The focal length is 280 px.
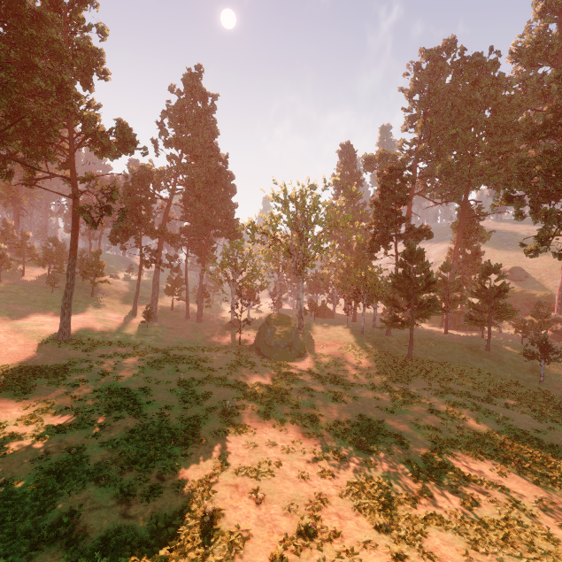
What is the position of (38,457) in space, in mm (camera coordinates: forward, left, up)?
(13271, 11369, -8262)

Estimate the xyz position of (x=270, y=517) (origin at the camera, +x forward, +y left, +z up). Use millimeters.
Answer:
(11161, 422, -9334)

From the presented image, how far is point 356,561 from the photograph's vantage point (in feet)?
30.1

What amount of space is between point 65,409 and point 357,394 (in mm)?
21885

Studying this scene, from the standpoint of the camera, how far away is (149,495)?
11.7m

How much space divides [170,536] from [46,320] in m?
37.2

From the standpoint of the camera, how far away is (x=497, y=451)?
57.1ft

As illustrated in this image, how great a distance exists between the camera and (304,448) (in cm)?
1637

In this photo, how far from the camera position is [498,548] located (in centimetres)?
1045

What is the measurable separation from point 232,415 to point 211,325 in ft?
99.3

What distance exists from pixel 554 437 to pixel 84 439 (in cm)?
2976

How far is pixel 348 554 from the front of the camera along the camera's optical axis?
31.2ft

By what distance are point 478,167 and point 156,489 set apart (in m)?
57.0

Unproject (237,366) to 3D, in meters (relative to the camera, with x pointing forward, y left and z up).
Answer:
(28.80, 4.42, -8.75)

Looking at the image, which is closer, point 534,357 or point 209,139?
point 534,357

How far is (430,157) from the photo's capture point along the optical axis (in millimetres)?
53950

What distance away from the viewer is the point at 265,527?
34.9ft

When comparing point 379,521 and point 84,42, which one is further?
point 84,42

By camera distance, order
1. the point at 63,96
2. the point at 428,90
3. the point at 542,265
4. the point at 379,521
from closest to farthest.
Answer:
1. the point at 379,521
2. the point at 63,96
3. the point at 428,90
4. the point at 542,265

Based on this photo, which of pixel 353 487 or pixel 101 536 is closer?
pixel 101 536

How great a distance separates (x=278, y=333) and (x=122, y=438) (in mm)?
23087

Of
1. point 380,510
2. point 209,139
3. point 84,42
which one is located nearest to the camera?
point 380,510

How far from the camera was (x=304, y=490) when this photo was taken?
12.9 metres
